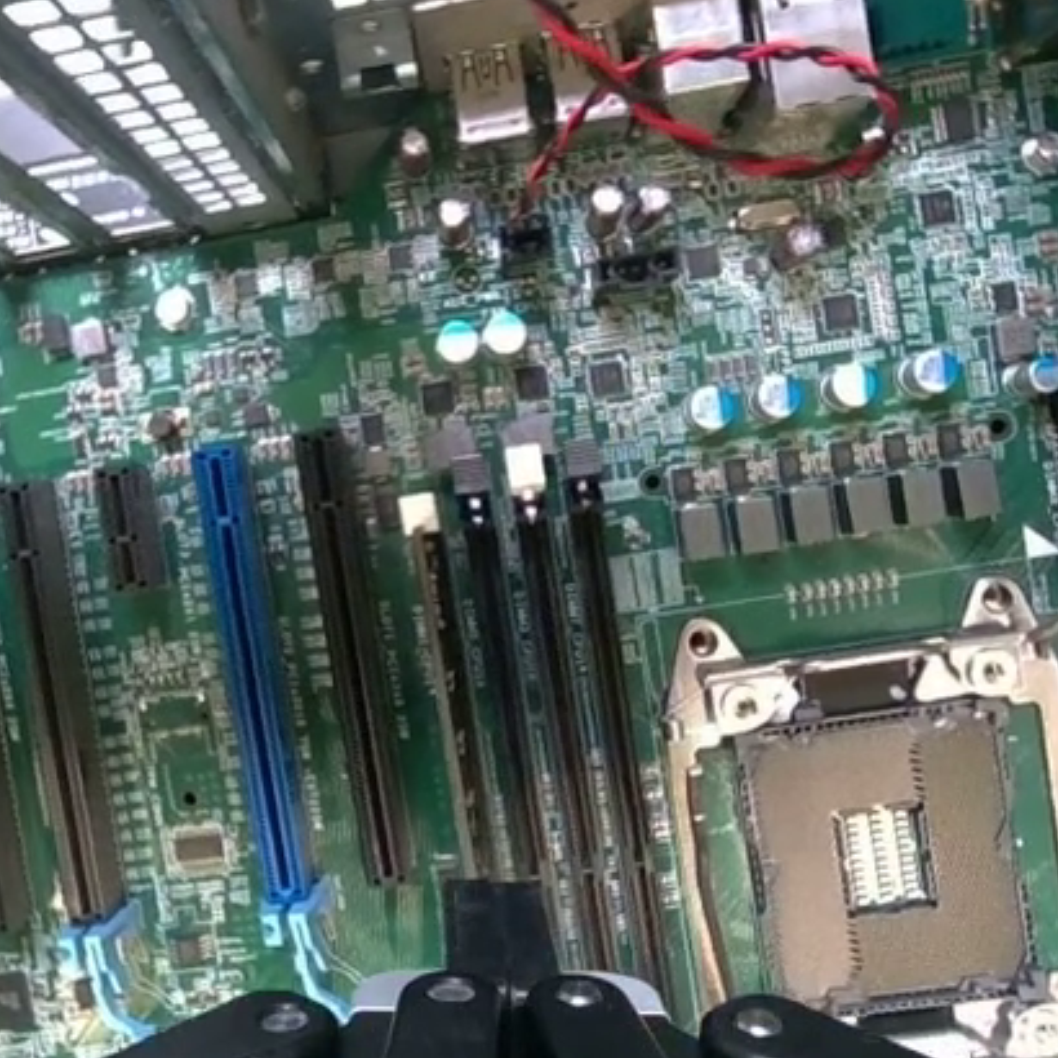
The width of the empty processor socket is 5 centimeters.
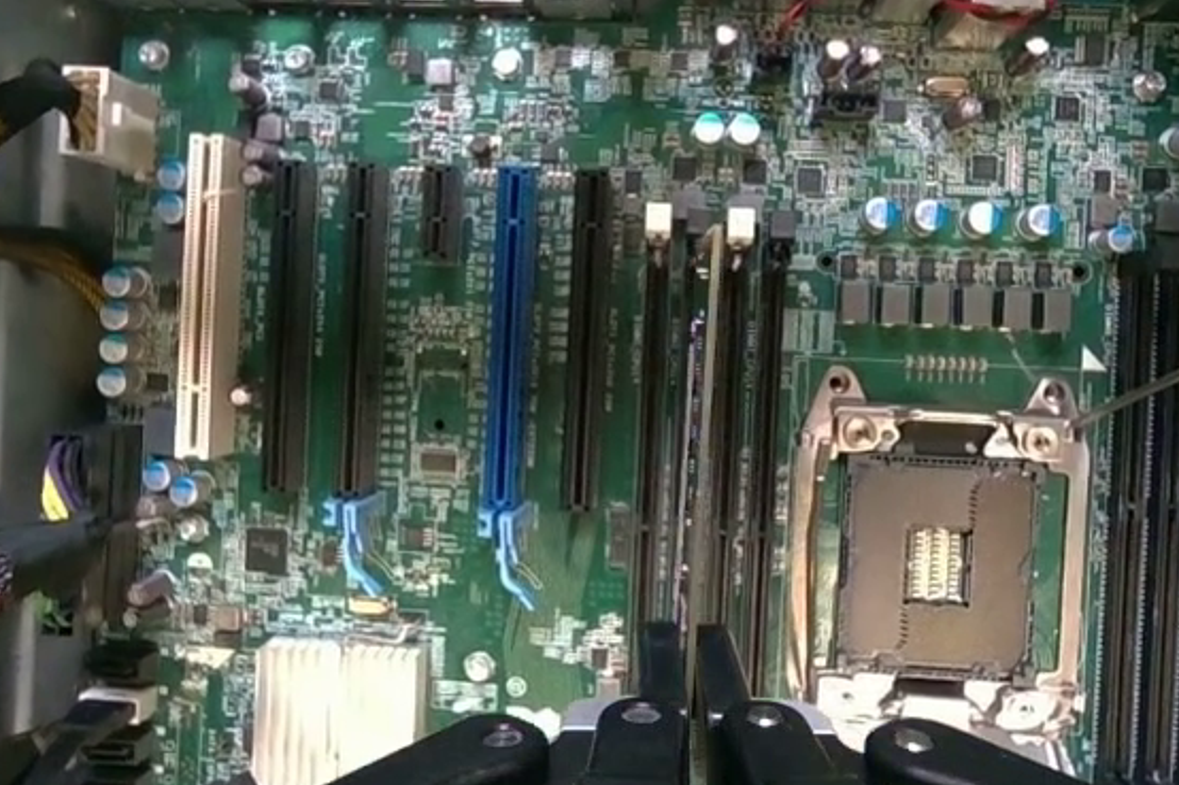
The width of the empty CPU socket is 5 centimeters.
